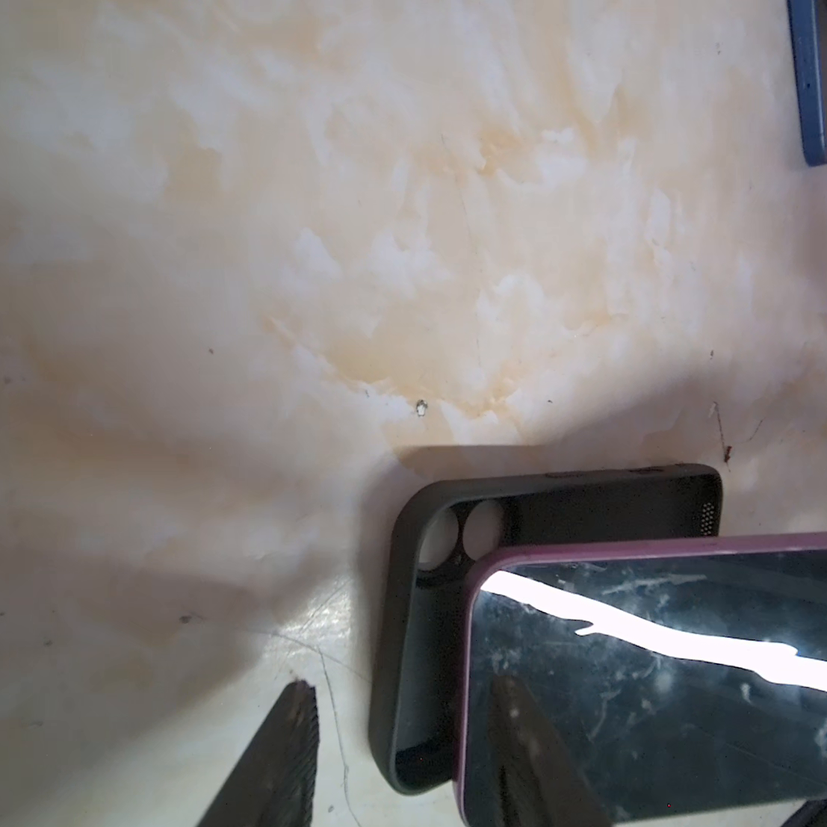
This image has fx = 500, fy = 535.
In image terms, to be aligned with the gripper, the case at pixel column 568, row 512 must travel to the left.
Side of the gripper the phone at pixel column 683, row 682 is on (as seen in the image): right
